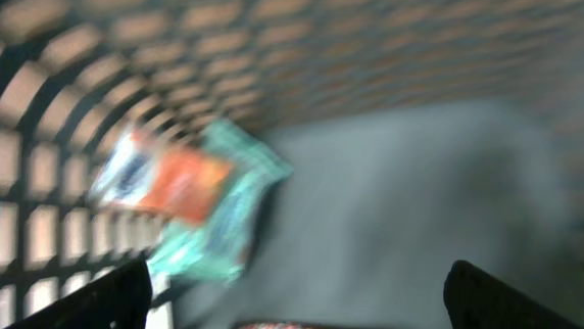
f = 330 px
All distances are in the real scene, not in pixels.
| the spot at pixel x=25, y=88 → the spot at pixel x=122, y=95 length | 55 mm |
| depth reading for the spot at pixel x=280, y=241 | 302 mm |
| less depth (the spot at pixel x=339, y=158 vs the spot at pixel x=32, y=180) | the spot at pixel x=32, y=180 |
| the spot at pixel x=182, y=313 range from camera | 287 mm |
